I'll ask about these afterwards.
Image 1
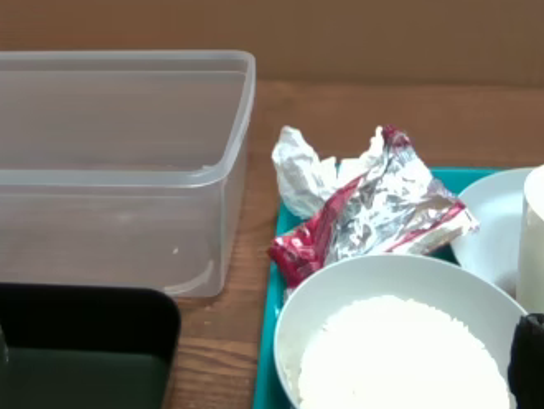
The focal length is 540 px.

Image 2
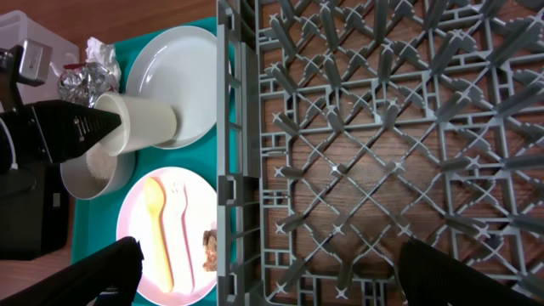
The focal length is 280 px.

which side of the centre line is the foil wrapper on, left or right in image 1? right
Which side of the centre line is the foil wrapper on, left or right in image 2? left
